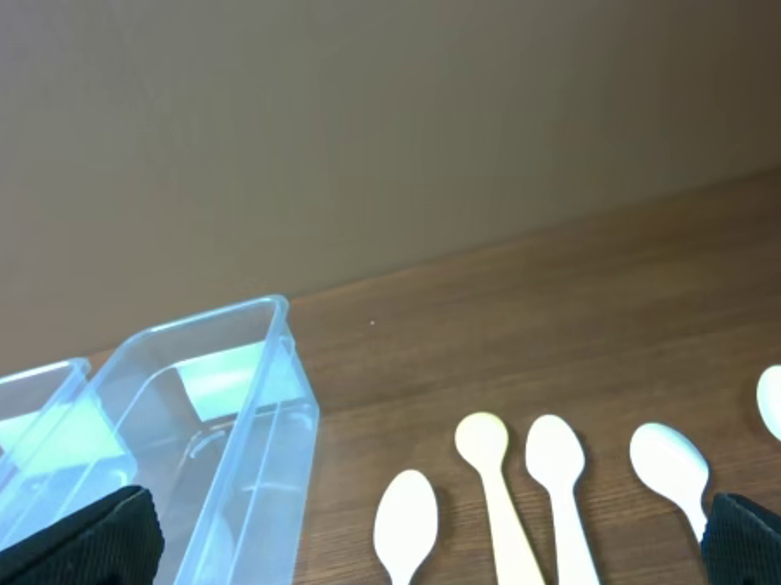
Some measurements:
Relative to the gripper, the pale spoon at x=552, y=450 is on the right.
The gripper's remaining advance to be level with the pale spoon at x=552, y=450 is 19.8 cm.
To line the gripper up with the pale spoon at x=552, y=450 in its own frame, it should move 7.1 cm to the right and 14.3 cm down.
